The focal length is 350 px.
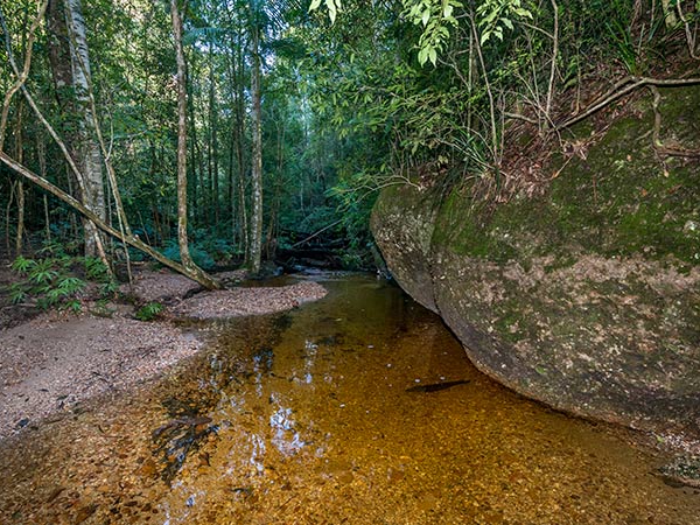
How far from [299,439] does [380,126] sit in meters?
7.17

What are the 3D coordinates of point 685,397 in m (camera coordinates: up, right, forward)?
(-1.32, 3.28, 3.42)

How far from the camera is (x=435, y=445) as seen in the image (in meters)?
3.65

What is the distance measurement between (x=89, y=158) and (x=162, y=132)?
1.80 meters

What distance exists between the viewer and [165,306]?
829cm

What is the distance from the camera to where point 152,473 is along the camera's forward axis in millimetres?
3171

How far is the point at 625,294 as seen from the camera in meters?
3.62

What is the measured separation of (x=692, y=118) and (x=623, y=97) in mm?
910

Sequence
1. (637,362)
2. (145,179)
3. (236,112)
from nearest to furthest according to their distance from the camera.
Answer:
(637,362) < (145,179) < (236,112)

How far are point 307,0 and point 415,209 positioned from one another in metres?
6.80

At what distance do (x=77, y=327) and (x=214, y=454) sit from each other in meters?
4.43

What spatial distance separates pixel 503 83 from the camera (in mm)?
5565

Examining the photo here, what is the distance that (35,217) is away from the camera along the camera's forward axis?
14176 millimetres

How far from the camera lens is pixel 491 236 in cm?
481

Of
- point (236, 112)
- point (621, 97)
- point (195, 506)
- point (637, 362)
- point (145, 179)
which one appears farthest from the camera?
point (236, 112)

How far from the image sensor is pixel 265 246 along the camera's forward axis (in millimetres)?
16541

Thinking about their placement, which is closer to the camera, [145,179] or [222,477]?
[222,477]

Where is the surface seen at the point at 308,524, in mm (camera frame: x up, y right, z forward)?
(-2083, -332, 2753)

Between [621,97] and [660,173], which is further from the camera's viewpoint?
[621,97]

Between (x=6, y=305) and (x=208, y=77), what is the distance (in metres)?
16.7

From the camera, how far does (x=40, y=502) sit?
2.79 m

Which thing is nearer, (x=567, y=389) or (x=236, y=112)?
(x=567, y=389)

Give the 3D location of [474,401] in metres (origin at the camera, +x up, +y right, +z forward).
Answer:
(-1.78, 1.58, 4.44)
